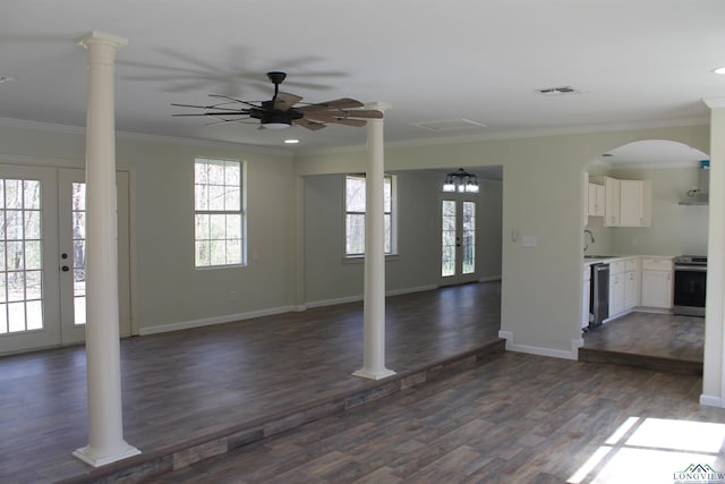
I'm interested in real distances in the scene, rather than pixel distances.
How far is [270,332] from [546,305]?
318 cm

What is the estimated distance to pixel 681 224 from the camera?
918cm

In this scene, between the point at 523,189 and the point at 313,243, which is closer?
the point at 523,189

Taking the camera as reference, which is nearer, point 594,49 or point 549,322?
point 594,49

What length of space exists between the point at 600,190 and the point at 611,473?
221 inches

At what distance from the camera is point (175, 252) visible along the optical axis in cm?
722

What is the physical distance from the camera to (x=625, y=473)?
11.7ft

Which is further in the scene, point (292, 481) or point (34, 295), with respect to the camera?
point (34, 295)

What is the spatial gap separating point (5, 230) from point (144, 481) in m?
3.68

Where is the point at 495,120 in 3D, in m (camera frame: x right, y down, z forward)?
(1.29, -1.17, 5.74)

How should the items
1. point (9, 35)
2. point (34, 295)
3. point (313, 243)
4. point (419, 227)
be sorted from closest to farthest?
point (9, 35) < point (34, 295) < point (313, 243) < point (419, 227)

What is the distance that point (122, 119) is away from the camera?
578 centimetres

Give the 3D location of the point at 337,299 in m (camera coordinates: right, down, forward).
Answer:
(-0.40, 0.92, 9.41)

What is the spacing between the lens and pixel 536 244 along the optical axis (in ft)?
21.1

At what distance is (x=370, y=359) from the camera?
509 cm

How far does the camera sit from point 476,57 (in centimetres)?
354

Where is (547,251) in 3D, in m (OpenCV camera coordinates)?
(1.99, 0.10, 6.38)

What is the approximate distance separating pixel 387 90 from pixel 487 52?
1.11 metres

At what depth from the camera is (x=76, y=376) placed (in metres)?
5.08

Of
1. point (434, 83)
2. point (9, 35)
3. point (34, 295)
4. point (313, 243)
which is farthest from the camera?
point (313, 243)

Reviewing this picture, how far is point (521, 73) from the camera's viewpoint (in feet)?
12.8

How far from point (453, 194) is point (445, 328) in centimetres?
501

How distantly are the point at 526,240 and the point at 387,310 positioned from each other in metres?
2.85
